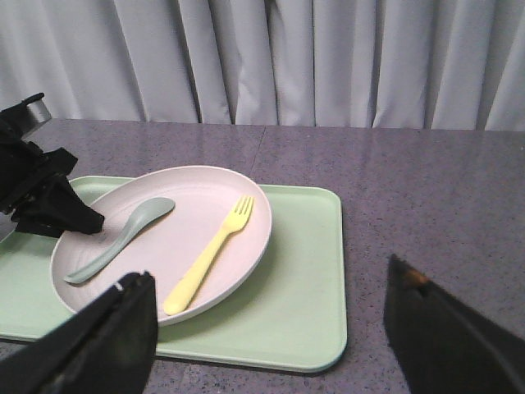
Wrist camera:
Q: can u tell if the small pale-yellow plastic fork is left or right of gripper
A: left
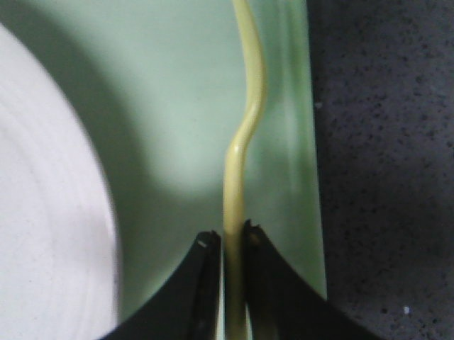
Q: can u tell if the round off-white matte plate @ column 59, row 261 is left or right of gripper
A: left
